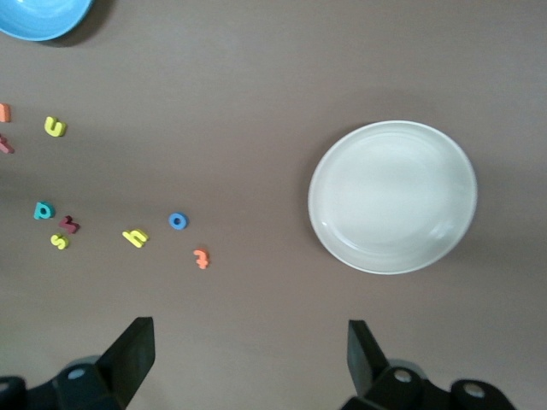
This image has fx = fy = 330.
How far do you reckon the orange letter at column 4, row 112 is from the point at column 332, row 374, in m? About 0.634 meters
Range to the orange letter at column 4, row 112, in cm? About 47.0 centimeters
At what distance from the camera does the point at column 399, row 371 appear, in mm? About 106 millimeters
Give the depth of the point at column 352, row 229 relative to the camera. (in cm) About 44.6 centimeters
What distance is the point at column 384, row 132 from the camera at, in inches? About 15.6 inches
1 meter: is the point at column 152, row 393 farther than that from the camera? No
